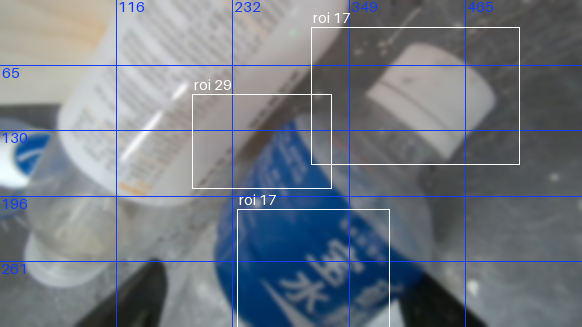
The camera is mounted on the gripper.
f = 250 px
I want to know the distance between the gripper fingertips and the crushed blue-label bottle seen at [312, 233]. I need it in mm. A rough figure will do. 43
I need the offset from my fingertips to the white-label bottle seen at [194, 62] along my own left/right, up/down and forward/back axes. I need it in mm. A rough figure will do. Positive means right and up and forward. -24, +72, +10
